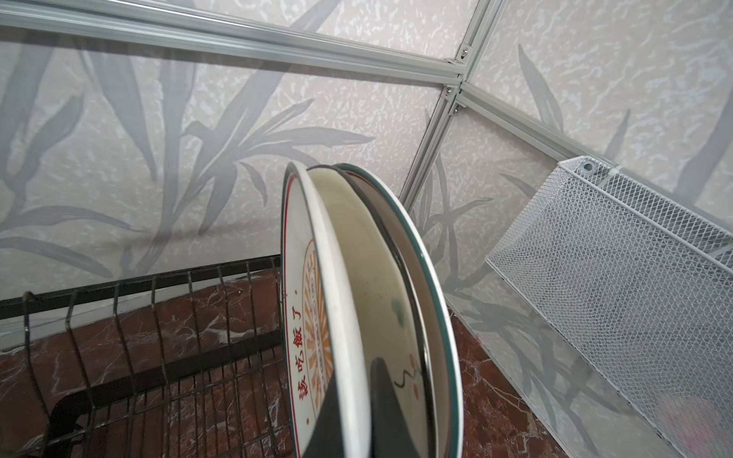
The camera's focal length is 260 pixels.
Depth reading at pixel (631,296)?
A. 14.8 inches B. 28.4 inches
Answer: A
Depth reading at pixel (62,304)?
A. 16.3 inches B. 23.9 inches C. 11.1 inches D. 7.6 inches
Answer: D
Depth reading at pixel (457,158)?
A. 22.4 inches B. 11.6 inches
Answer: A
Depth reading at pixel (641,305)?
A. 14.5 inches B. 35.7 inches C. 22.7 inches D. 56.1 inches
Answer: A
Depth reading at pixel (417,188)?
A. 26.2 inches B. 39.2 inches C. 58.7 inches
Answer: A
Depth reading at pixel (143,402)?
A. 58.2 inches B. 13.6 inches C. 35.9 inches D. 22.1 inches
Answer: B
